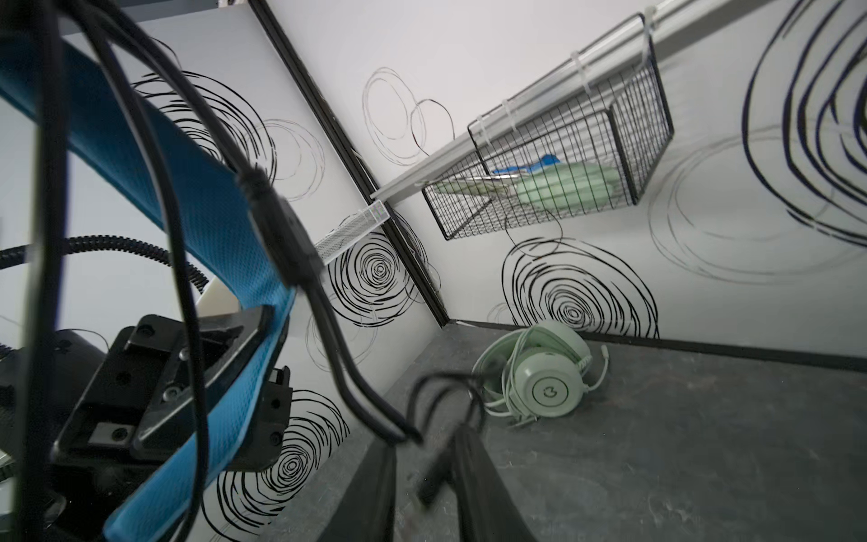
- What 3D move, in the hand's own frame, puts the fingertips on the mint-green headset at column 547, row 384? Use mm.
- right: 189 millimeters, down: 261 millimeters, forward: 271 millimeters
